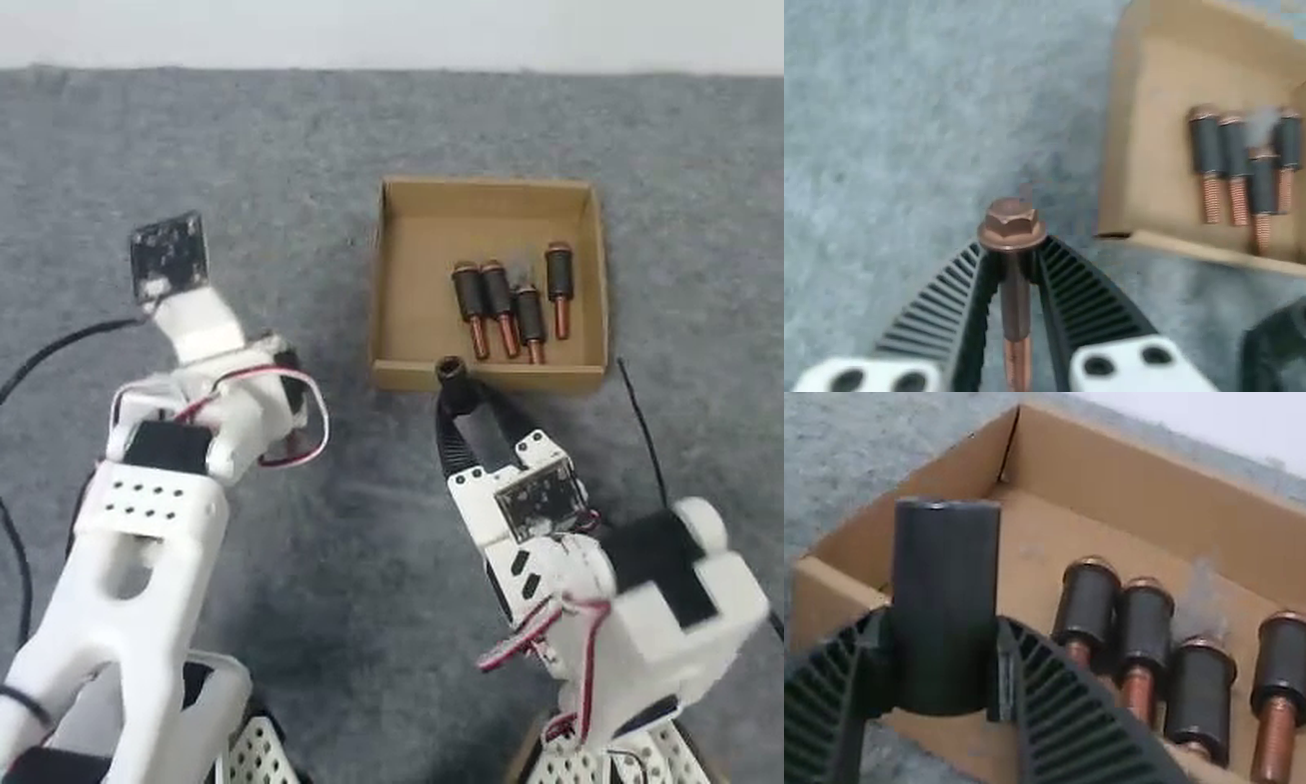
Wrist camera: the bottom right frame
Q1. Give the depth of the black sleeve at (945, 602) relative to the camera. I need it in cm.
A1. 11.3 centimetres

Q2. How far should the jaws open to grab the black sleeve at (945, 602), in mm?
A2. 18 millimetres

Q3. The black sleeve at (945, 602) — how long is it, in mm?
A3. 36 millimetres

